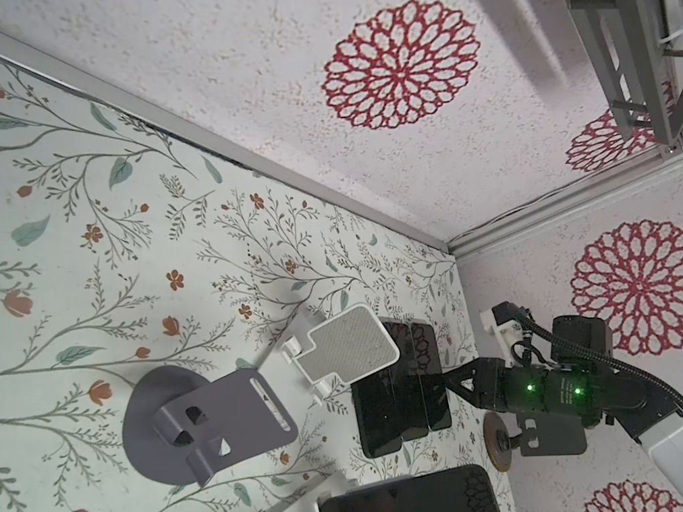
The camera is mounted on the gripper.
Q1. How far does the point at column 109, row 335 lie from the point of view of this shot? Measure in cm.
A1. 33 centimeters

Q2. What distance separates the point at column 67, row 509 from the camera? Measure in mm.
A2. 273 millimeters

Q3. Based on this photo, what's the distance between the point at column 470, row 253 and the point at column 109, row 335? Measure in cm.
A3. 73 centimeters

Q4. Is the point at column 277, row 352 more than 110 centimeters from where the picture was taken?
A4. no

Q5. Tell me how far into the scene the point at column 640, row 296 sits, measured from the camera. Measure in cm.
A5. 73 centimeters

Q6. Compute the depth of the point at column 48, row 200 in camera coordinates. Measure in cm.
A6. 34 centimeters

